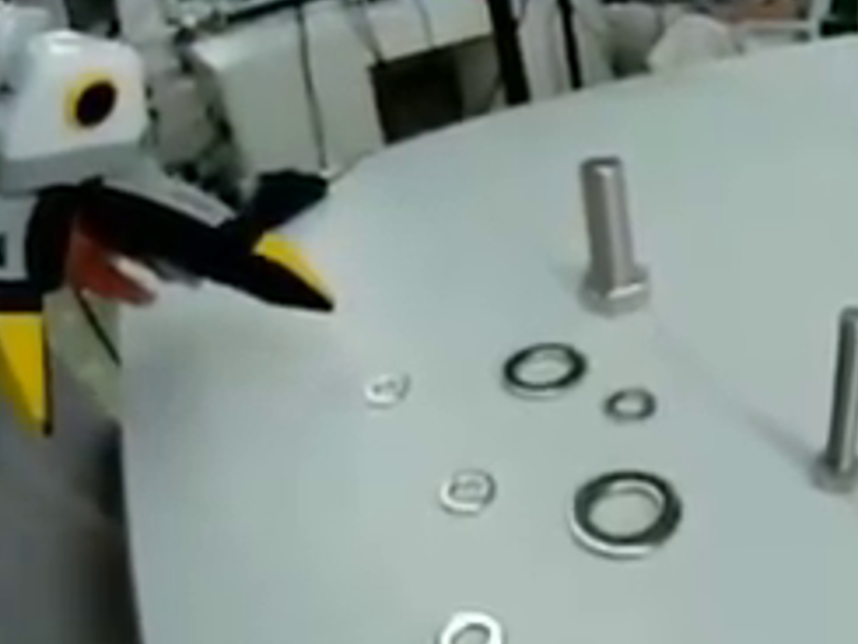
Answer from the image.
Side to side, the width of the washer near [607, 484] is about 35 mm.
